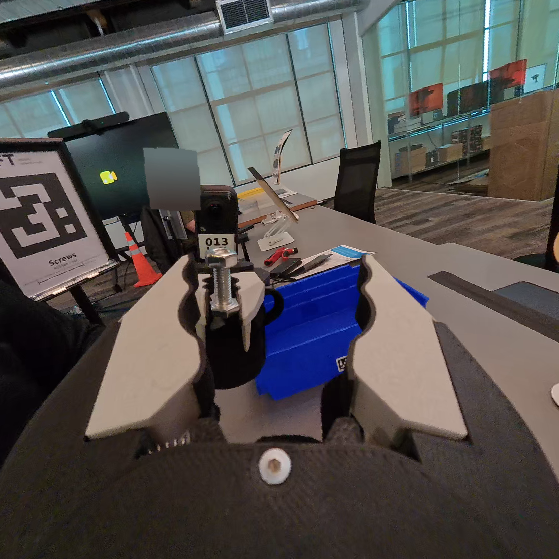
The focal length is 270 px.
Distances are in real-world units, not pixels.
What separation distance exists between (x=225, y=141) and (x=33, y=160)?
483.6 cm

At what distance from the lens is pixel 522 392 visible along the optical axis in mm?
354

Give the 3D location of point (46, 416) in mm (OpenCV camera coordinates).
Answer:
(-53, 31, 61)

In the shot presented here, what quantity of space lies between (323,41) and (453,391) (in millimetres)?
6055

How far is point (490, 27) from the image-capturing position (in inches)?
163.72

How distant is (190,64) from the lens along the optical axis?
432.9cm

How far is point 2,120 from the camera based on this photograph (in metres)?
4.064

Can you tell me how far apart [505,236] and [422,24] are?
412.3 cm

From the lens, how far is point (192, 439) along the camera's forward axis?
2.41 inches

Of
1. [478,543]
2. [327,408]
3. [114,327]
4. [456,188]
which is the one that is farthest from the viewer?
[456,188]

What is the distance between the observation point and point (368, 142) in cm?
492.2

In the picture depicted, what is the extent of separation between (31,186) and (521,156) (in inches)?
146.46

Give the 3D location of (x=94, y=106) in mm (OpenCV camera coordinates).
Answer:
(-2908, -2707, 4234)

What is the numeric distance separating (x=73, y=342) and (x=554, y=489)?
483 mm

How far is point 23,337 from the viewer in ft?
1.066

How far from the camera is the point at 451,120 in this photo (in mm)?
4624

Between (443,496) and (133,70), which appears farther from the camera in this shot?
(133,70)

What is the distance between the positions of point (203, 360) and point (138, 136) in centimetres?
396.0

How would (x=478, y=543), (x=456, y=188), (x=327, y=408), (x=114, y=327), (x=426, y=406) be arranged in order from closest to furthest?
1. (x=478, y=543)
2. (x=426, y=406)
3. (x=114, y=327)
4. (x=327, y=408)
5. (x=456, y=188)

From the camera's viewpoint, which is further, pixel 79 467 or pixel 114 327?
pixel 114 327

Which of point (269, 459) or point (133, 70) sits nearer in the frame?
point (269, 459)

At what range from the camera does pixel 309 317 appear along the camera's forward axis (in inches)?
24.32

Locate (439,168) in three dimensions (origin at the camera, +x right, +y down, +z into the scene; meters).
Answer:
(2.945, -2.043, 4.997)
